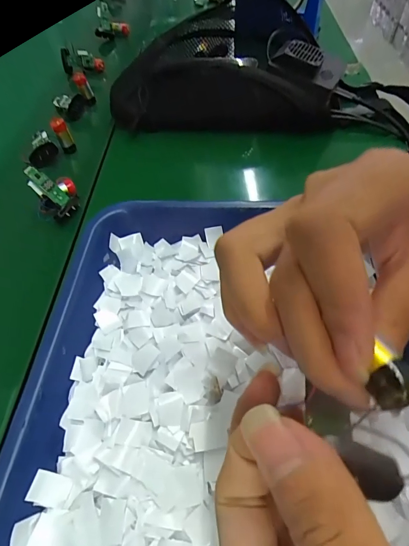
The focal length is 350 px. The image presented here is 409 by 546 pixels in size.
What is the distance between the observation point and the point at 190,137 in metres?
0.44

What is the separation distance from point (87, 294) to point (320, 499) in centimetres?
21.6

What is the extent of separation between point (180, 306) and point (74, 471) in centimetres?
11.9

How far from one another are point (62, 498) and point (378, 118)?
466mm

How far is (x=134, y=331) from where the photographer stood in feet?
0.81

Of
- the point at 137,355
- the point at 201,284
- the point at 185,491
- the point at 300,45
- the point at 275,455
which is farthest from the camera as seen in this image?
the point at 300,45

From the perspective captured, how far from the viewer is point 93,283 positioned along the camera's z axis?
0.27 m

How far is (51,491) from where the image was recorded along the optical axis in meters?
0.19

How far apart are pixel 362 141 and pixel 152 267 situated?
0.31m

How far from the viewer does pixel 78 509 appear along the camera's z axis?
0.18 metres

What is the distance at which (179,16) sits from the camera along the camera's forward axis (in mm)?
698

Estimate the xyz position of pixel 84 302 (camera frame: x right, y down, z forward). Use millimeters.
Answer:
(-89, 22, 256)

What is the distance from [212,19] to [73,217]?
325 mm

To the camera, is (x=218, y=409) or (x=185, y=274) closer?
(x=218, y=409)

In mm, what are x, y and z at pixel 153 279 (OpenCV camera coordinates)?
(-40, 5, 271)

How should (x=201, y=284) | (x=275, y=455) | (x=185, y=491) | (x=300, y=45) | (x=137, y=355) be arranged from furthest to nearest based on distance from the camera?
(x=300, y=45) > (x=201, y=284) > (x=137, y=355) > (x=185, y=491) > (x=275, y=455)

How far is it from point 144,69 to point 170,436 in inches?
16.04

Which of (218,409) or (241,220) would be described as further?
(241,220)

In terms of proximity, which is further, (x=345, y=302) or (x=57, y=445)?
(x=57, y=445)

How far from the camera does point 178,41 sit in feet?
1.49

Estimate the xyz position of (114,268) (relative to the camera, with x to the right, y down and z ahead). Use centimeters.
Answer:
(-7.4, -0.4, 28.5)

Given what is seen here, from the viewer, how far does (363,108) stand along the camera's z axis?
1.349 ft

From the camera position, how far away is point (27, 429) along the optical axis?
194 mm
